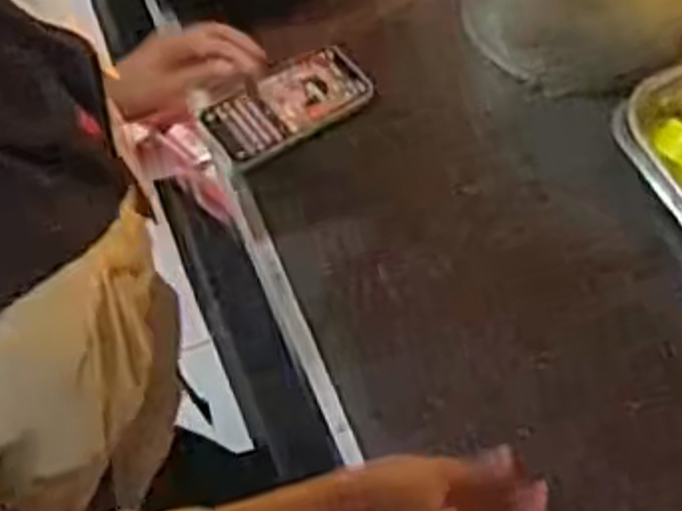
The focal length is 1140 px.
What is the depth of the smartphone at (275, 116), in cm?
99.9
